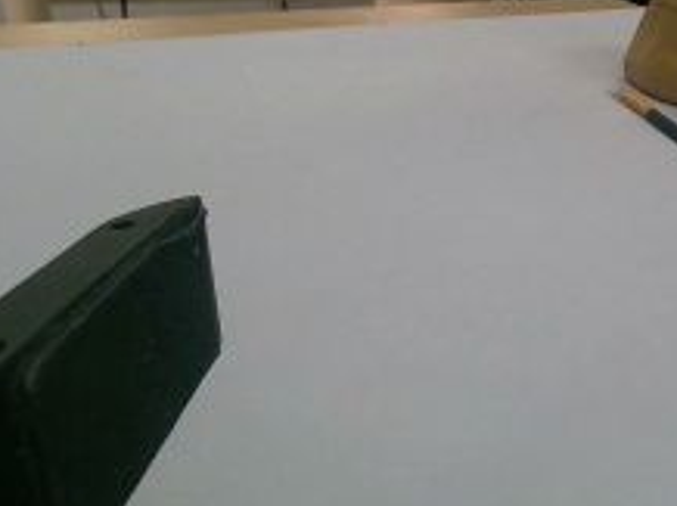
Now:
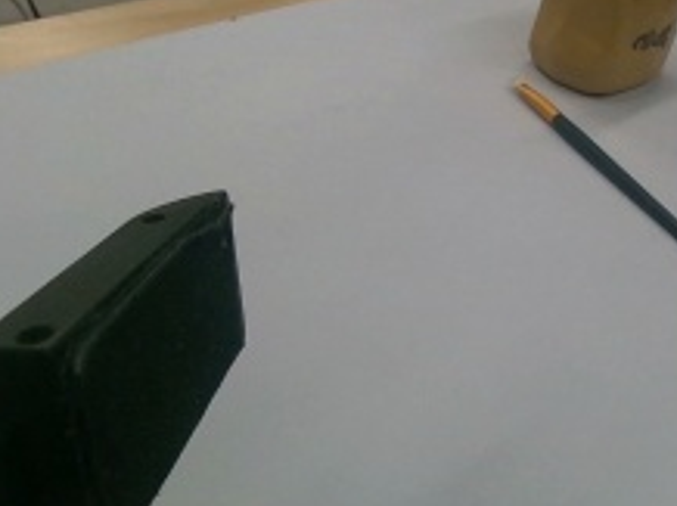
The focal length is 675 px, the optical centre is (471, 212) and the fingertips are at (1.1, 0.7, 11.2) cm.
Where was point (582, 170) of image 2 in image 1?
[673, 150]
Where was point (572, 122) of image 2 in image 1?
[665, 115]
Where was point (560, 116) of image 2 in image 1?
[653, 110]
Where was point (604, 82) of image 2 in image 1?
out of view
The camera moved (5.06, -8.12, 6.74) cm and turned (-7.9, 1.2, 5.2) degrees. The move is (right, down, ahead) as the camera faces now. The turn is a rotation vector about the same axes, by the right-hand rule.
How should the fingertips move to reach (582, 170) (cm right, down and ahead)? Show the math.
In image 1: (673, 150)
Lens distortion: small
Without the rotation = (673, 150) rotated by (7.9, -1.2, -5.2) degrees = (652, 37)
Disparity in y = 37 - 170 = -133 px
Pixels from centre = 37 - 212 = -175 px
Depth = (focal length × move down - pixels from centre × move ahead) / disparity = (675 × (-8.12) - (-175) × 6.74) / (-133) = (-5481 - (-1179.5)) / (-133) = -4301.5 / (-133) = 32.3 cm
Right of the camera = (x - centre x) × depth / focal length = (582 - 471) × 32.3 / 675 = 5.3 cm
Down from the camera = (y - centre y) × depth / focal length = (170 - 212) × 32.3 / 675 = -2.0 cm
From the fingertips = (right, down, depth) - fingertips = (5.3, -2.0, 32.3) - (1.1, 0.7, 11.2) = (4.2, -2.7, 21.1) cm
Between the fingers? no
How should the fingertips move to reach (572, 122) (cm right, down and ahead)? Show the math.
In image 1: (665, 115)
Lens distortion: small
Without the rotation = (665, 115) rotated by (7.9, -1.2, -5.2) degrees = (642, 1)
Disparity in y = 1 - 122 = -121 px
Pixels from centre = 1 - 212 = -211 px
Depth = (focal length × move down - pixels from centre × move ahead) / disparity = (675 × (-8.12) - (-211) × 6.74) / (-121) = (-5481 - (-1422.14)) / (-121) = -4058.86 / (-121) = 33.5 cm
Right of the camera = (x - centre x) × depth / focal length = (572 - 471) × 33.5 / 675 = 5.0 cm
Down from the camera = (y - centre y) × depth / focal length = (122 - 212) × 33.5 / 675 = -4.5 cm
From the fingertips = (right, down, depth) - fingertips = (5.0, -4.5, 33.5) - (1.1, 0.7, 11.2) = (3.9, -5.2, 22.3) cm
Between the fingers? no
